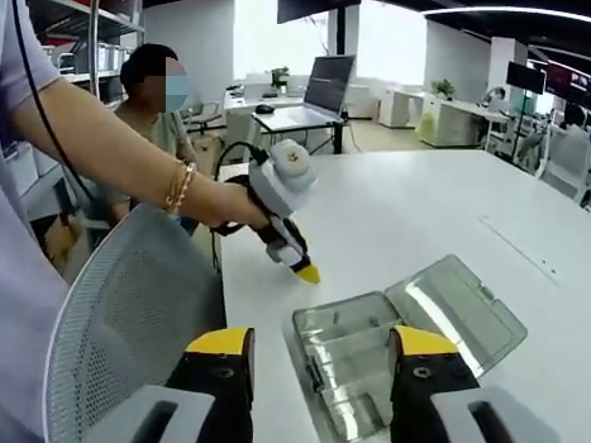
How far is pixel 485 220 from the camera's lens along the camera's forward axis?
1.730 feet

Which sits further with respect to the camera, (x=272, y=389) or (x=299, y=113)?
(x=299, y=113)

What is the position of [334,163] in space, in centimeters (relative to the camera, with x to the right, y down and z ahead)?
(12.4, -18.2, 82.3)

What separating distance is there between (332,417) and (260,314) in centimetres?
16.9

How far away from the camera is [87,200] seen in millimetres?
814

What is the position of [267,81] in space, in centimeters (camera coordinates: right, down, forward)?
(-31.4, -147.7, 253.8)

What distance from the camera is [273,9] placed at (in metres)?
3.368

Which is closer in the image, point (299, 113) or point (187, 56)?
point (299, 113)

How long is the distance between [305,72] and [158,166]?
448.3 cm

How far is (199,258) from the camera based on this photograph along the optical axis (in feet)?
1.264

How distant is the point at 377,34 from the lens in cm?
392.3

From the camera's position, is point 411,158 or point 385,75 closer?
point 411,158

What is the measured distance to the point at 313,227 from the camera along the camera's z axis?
525 millimetres

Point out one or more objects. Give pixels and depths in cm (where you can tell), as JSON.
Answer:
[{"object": "seated person", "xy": [161, 105]}, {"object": "divider", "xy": [353, 341], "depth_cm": 27.0}, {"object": "laptop", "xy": [330, 87], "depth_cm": 90.6}]

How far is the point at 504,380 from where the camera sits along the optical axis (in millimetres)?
212

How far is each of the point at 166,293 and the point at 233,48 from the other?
4480 mm

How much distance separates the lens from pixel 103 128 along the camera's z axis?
0.197 meters

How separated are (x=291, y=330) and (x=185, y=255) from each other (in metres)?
0.180
